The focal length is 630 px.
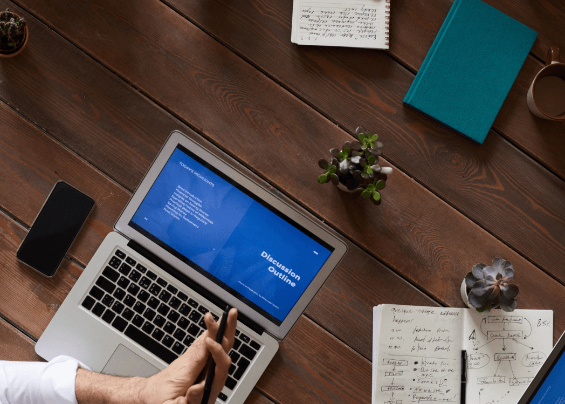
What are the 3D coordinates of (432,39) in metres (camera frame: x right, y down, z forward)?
(0.34, -0.37, 1.45)

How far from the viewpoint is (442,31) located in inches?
56.6

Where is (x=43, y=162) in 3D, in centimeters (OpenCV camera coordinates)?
(-51, -8, 131)

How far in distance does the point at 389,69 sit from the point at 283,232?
47 centimetres

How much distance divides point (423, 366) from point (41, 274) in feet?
2.74

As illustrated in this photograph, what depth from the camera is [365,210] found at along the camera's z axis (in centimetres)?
140

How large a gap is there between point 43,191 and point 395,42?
0.85m

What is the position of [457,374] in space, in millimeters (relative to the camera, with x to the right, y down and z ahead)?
(372, 369, 1401)

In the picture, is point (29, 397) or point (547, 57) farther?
point (547, 57)

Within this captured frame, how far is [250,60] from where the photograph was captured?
1.40m

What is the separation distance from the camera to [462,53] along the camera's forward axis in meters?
1.44

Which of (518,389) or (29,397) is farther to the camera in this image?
(518,389)

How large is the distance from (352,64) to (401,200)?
321mm

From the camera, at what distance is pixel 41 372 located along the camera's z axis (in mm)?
1206

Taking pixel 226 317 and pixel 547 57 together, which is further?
pixel 547 57

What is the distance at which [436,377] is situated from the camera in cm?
139

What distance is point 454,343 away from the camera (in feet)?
4.60

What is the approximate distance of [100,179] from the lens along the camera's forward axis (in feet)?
4.35

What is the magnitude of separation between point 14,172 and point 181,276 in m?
0.42

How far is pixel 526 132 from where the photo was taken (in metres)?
1.47

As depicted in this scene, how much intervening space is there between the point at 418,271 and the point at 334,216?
8.6 inches
